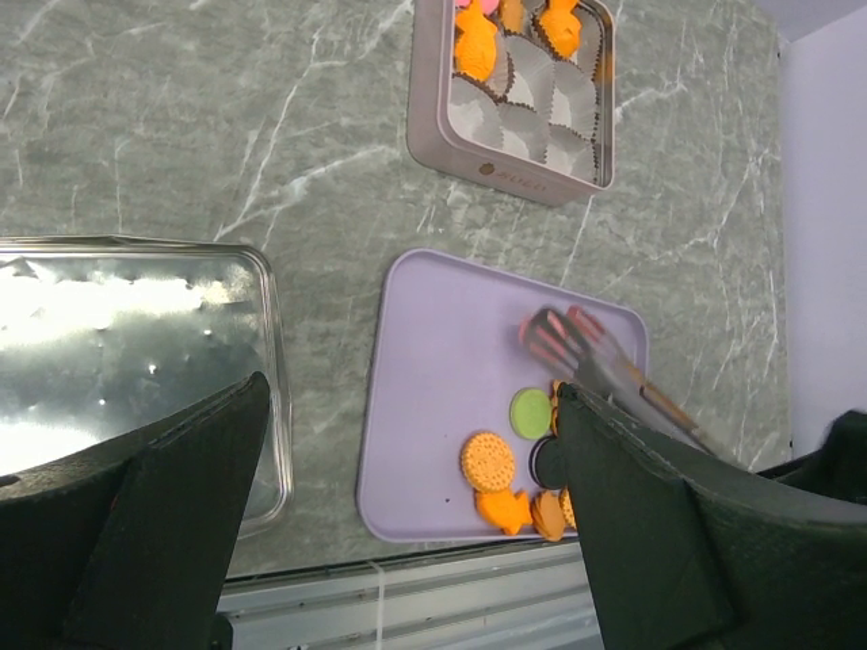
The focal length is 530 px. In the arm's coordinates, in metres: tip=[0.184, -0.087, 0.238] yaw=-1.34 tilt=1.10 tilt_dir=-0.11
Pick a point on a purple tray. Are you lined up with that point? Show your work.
Purple tray: at (453, 364)
Going straight down, the gripper lands at: (227, 389)
Offset right in the picture ≈ 0.172 m
Offset up in the picture ≈ 0.021 m
Picture right, in the arm's axes = (cos(yaw), sin(yaw)) = (cos(-1.34), sin(-1.34)) = (0.229, -0.973)
Picture up, in the arm's axes = (-sin(yaw), cos(yaw)) = (0.973, 0.229)
Move = offset right · picture right + offset up · picture up = 0.172 · (0.229, -0.973) + 0.021 · (0.973, 0.229) = (0.060, -0.163) m
New position = tip + move = (0.184, -0.087) + (0.060, -0.163) = (0.244, -0.250) m
Length of the move = √(0.060² + (-0.163)²) = 0.174 m
Lined up (within 0.02 m)? 0.174 ≥ 0.02, so no
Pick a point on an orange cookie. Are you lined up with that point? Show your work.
Orange cookie: at (485, 457)
Going straight down, the gripper lands at: (227, 389)
Offset right in the picture ≈ 0.194 m
Offset up in the picture ≈ -0.052 m
Picture right, in the arm's axes = (cos(yaw), sin(yaw)) = (cos(-1.34), sin(-1.34)) = (0.229, -0.973)
Picture up, in the arm's axes = (-sin(yaw), cos(yaw)) = (0.973, 0.229)
Move = offset right · picture right + offset up · picture up = 0.194 · (0.229, -0.973) + (-0.052) · (0.973, 0.229) = (-0.006, -0.201) m
New position = tip + move = (0.184, -0.087) + (-0.006, -0.201) = (0.178, -0.288) m
Length of the move = √((-0.006)² + (-0.201)²) = 0.201 m
Lined up (within 0.02 m)? 0.201 ≥ 0.02, so no
